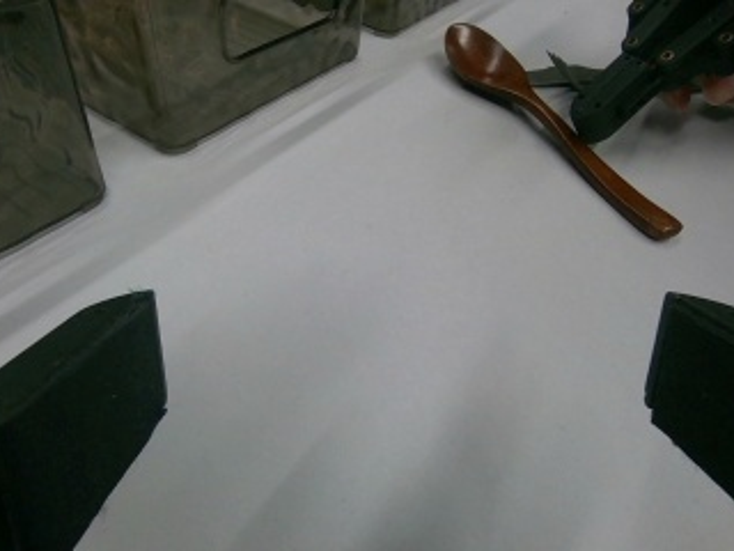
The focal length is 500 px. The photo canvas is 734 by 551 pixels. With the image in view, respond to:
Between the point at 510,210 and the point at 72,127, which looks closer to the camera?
the point at 72,127

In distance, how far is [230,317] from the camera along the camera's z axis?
16.7 cm

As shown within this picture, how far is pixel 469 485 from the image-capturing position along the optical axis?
0.141 meters

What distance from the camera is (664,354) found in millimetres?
80

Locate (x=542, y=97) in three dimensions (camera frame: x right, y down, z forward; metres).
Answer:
(0.106, -0.108, 0.302)

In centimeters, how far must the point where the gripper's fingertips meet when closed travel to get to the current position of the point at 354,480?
5.6

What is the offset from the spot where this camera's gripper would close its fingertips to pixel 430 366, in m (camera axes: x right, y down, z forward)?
(0.013, 0.023, 0.052)

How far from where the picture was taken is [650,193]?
252 millimetres

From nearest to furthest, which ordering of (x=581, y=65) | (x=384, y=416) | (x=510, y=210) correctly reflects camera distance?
(x=384, y=416)
(x=510, y=210)
(x=581, y=65)

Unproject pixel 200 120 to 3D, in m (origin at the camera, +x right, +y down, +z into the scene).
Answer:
(-0.074, -0.069, 0.220)

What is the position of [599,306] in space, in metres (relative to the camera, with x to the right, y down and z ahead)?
(0.091, 0.012, 0.195)

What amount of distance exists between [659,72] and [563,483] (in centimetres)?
20.3

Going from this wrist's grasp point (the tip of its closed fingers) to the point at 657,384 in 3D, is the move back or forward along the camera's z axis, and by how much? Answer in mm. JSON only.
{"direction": "back", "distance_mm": 32}

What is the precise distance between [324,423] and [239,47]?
0.546 ft

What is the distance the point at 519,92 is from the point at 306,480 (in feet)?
0.788

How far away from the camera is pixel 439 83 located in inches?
11.80

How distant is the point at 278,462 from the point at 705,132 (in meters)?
0.319

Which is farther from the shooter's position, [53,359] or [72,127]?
[72,127]

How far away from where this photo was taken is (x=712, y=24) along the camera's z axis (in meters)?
0.226

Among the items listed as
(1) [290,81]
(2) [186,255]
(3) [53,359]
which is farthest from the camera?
(1) [290,81]

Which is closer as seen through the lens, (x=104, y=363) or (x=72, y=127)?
(x=104, y=363)

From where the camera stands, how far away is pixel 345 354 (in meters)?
0.164

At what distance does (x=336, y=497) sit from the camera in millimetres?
134

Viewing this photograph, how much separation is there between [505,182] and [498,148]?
0.029 metres

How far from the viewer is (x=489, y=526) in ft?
0.440

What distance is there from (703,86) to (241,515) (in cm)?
28.9

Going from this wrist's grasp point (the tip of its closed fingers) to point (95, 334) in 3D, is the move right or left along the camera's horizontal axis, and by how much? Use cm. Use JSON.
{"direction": "left", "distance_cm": 4.6}
